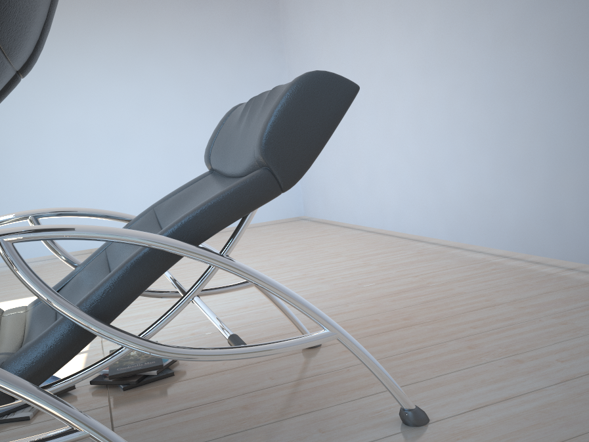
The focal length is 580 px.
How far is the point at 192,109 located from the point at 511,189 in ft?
12.3

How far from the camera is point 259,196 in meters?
1.40

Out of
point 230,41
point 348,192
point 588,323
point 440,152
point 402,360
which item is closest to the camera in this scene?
point 402,360

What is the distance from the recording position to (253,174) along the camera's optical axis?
141 centimetres

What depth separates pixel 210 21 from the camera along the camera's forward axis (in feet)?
20.1

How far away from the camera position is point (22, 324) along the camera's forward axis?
1736mm

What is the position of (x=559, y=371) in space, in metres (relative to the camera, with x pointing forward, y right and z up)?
(1.78, 0.82, -0.46)

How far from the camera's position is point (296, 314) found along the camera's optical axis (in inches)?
109

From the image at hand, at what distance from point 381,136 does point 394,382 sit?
11.0 ft

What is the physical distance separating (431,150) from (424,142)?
10cm

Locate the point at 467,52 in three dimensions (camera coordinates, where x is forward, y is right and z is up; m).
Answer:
(3.52, 1.05, 1.02)

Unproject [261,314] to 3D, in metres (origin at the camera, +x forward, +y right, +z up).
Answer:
(2.84, -0.16, -0.45)

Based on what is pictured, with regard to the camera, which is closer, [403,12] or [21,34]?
[21,34]

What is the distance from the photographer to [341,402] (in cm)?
175

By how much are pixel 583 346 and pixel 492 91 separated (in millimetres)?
1833

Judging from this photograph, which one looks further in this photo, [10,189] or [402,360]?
[10,189]

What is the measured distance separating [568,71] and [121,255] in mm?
2297

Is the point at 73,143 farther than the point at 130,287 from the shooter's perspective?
Yes

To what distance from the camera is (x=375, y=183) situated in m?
4.87

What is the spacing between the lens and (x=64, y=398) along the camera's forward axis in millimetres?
2049

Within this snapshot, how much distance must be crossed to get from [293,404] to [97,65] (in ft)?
16.1

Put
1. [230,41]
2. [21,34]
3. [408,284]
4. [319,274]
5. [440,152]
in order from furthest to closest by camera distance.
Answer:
1. [230,41]
2. [440,152]
3. [319,274]
4. [408,284]
5. [21,34]

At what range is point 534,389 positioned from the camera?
66.2 inches
